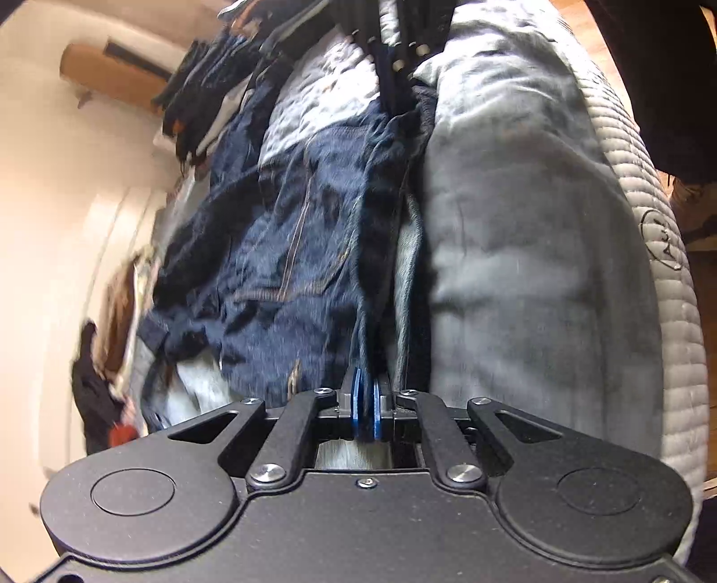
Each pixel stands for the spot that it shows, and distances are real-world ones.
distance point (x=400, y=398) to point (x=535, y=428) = 4.8 centimeters
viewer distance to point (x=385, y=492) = 5.6 centimeters
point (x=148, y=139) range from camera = 156.6 centimeters
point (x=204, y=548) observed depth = 3.7 centimeters
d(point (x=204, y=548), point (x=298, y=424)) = 4.8 centimeters
